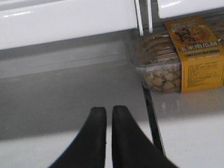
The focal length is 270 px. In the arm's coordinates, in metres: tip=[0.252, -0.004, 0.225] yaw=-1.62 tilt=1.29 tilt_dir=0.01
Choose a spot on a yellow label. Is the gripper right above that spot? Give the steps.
Yellow label: at (196, 53)
Going straight down, the gripper lands at: (107, 127)
Offset right in the picture ≈ 0.117 m
Offset up in the picture ≈ 0.291 m
Picture right, in the arm's axes = (cos(yaw), sin(yaw)) = (cos(-1.62), sin(-1.62)) = (-0.049, -0.999)
Picture up, in the arm's axes = (-sin(yaw), cos(yaw)) = (0.999, -0.049)
Move = offset right · picture right + offset up · picture up = 0.117 · (-0.049, -0.999) + 0.291 · (0.999, -0.049) = (0.285, -0.131) m
Goal = tip + move = (0.252, -0.004) + (0.285, -0.131) = (0.537, -0.135) m
Distance to move = √(0.285² + (-0.131)²) = 0.314 m
Lined up (within 0.02 m)? 0.314 ≥ 0.02, so no
